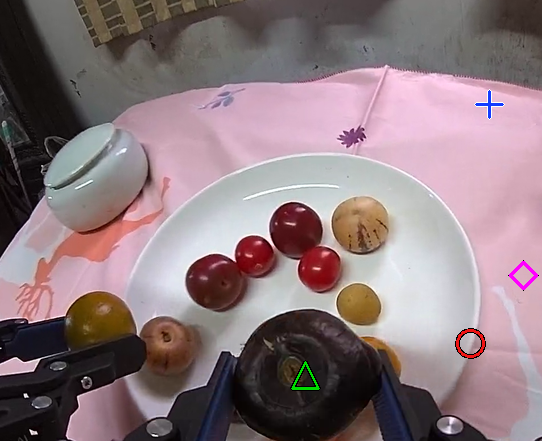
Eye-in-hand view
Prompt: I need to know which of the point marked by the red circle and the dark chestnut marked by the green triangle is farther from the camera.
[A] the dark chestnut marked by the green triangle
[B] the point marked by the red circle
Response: [B]

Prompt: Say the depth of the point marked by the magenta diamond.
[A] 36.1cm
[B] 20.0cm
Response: [B]

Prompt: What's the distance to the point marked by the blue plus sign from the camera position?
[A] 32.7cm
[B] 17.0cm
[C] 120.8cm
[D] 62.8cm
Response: [A]

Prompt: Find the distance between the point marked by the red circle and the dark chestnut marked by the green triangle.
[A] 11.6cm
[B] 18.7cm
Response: [A]

